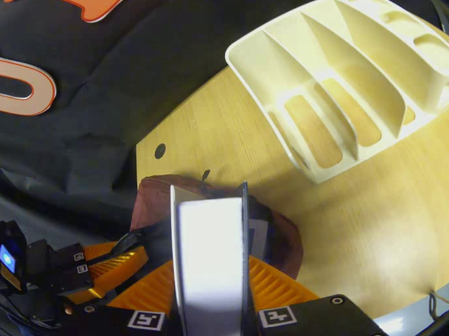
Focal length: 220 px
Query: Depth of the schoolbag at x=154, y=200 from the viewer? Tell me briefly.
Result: Somewhere near 434 millimetres.
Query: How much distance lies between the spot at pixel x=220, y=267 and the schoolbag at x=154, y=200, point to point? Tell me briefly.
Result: Somewhere around 364 millimetres.
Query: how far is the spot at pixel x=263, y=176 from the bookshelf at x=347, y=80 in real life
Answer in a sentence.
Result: I get 290 millimetres.
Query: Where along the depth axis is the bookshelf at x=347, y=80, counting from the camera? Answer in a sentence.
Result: It's 333 millimetres away.
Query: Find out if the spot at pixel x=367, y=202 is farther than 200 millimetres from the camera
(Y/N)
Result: Y
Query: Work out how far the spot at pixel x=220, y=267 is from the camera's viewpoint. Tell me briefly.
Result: Roughly 103 millimetres from the viewpoint.
